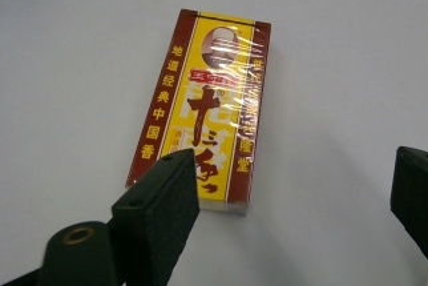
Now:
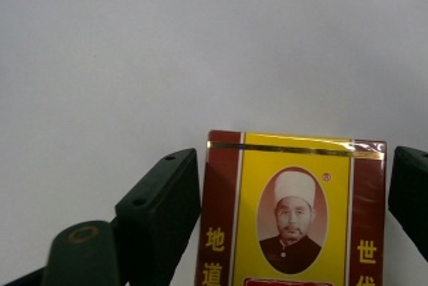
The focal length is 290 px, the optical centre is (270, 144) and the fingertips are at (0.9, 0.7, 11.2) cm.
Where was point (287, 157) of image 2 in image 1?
[221, 22]
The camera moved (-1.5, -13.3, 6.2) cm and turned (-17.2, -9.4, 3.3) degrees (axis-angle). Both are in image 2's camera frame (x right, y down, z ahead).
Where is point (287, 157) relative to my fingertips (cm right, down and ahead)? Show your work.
In image 1: (221, 22)
Lens distortion: small
With the camera's turn undone = (221, 22) rotated by (17.2, 9.4, -3.3) degrees = (254, -93)
Parallax in y = -93 - 157 = -250 px
Pixels from centre = -93 - 144 = -237 px
Depth = (focal length · move down - pixels from centre · move ahead) / parallax = (290 · (-13.3) - (-237) · 6.2) / (-250) = (-3857 - (-1469.4)) / (-250) = -2387.6 / (-250) = 9.6 cm
Right of the camera = (x - centre x) · depth / focal length = (287 - 270) · 9.6 / 290 = 0.6 cm
Down from the camera = (y - centre y) · depth / focal length = (157 - 144) · 9.6 / 290 = 0.4 cm
Offset = (right, down, depth) - fingertips = (0.6, 0.4, 9.6) - (0.9, 0.7, 11.2) = (-0.3, -0.3, -1.6) cm
Is that point where the fingertips would close? yes
